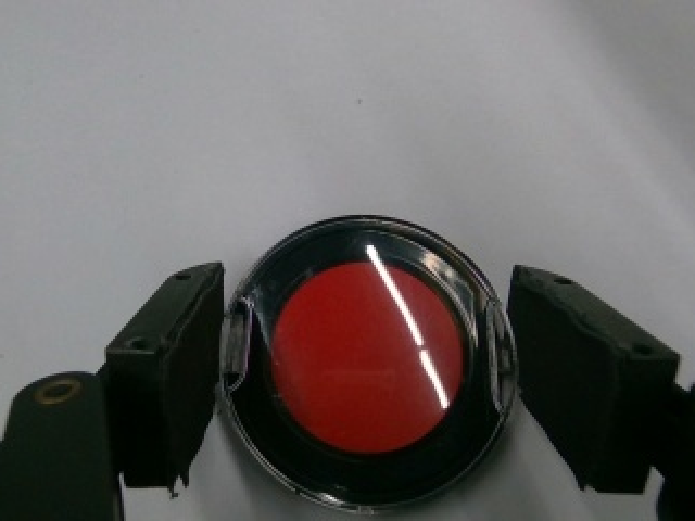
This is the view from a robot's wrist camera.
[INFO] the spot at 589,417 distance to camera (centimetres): 7.2
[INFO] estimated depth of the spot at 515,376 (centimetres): 8.4
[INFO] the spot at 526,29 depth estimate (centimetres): 14.5
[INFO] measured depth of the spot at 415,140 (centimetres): 13.0
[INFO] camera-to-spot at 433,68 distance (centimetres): 13.9
